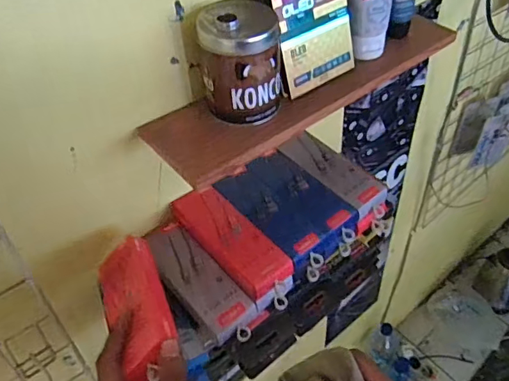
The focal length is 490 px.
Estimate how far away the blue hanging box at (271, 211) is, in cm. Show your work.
Endpoints: (248, 165), (332, 252)
True size ≈ 14.2 cm
Size in the image = √((332 − 248)² + (252 − 165)²) = 121 px
Distance = focal length × true size / size in the image = 490 × 14.2 / 121 = 57.5 cm
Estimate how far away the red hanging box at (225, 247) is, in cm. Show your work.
Endpoints: (187, 194), (284, 295)
True size ≈ 15.6 cm
Size in the image = √((284 − 187)² + (295 − 194)²) = 140 px
Distance = focal length × true size / size in the image = 490 × 15.6 / 140 = 54.6 cm
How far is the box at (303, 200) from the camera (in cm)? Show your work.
Endpoints: (257, 160), (354, 236)
True size ≈ 15.0 cm
Size in the image = √((354 − 257)² + (236 − 160)²) = 123 px
Distance = focal length × true size / size in the image = 490 × 15.0 / 123 = 59.8 cm
